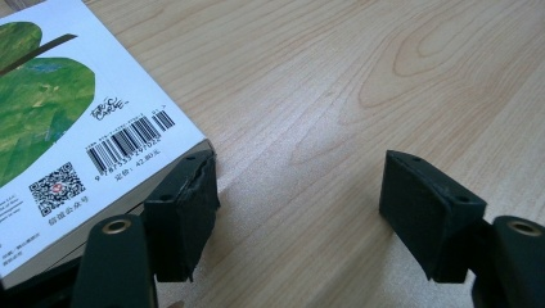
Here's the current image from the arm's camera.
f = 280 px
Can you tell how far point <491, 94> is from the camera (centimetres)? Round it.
14 cm
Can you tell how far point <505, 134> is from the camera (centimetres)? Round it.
12 cm
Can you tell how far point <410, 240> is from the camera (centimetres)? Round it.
8 cm
